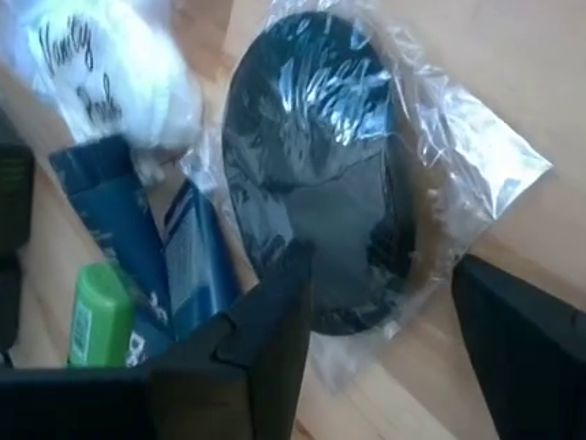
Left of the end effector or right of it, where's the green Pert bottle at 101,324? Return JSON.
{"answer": "left"}

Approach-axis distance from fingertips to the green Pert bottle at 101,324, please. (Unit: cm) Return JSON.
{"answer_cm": 8}

